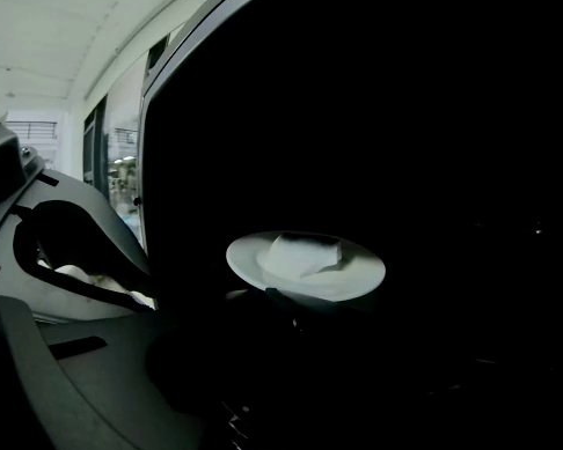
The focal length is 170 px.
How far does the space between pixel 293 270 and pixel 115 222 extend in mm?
137

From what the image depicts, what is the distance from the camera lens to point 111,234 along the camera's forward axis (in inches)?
3.16

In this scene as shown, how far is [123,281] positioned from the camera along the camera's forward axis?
9.0cm

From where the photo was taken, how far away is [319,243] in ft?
0.519

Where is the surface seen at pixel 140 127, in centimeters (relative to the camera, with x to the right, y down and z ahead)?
(-11.5, -7.9, 10.3)

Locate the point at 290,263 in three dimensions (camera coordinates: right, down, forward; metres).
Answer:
(0.008, 0.032, 0.147)

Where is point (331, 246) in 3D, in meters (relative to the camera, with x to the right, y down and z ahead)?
(0.045, 0.020, 0.155)

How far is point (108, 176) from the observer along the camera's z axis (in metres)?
1.617

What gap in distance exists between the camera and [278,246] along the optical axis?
0.154 metres

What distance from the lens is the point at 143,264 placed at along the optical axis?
0.289 ft

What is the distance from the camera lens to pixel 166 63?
0.066 m

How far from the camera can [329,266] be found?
0.149 m

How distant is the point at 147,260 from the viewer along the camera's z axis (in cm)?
9.3
